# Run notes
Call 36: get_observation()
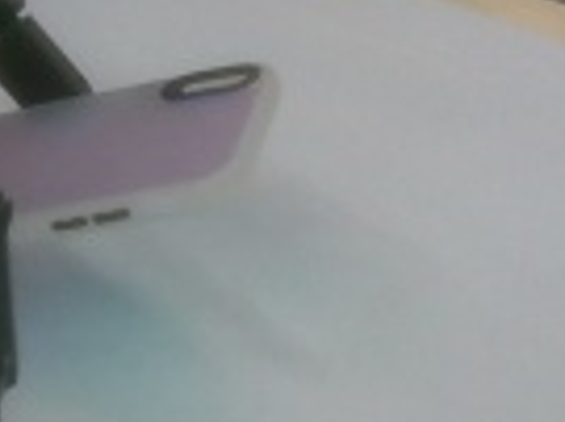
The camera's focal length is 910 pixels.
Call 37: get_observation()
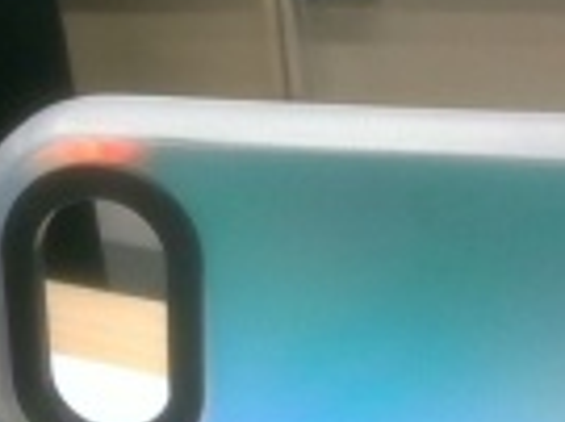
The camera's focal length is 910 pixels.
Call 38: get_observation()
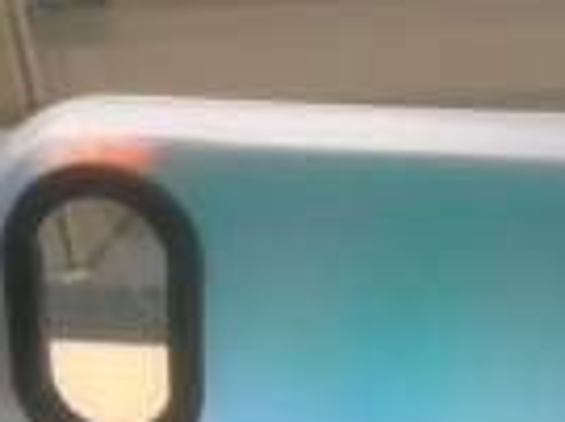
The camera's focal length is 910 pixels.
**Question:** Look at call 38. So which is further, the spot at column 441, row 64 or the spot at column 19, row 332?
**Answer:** The spot at column 441, row 64.

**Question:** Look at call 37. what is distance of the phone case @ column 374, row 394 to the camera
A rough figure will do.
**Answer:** About 0.08 meters.

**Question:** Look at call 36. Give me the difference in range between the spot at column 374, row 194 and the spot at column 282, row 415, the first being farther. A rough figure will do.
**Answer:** About 0.10 meters.

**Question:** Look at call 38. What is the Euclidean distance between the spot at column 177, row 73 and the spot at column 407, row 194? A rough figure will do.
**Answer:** About 1.65 meters.

